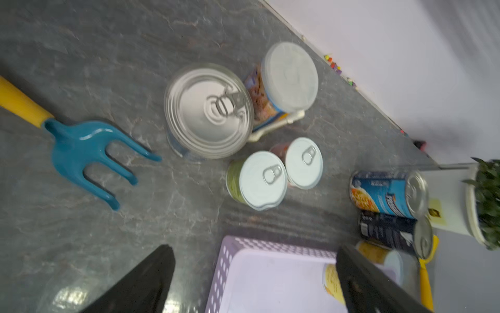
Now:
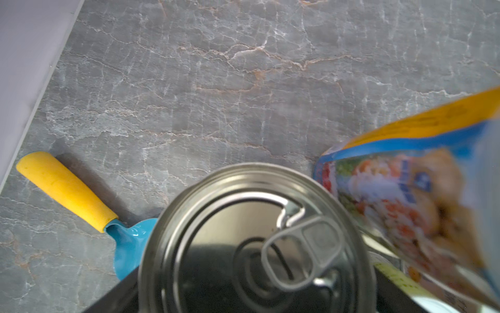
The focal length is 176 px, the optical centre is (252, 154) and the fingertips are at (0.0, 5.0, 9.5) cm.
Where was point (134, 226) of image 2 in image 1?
[74, 126]
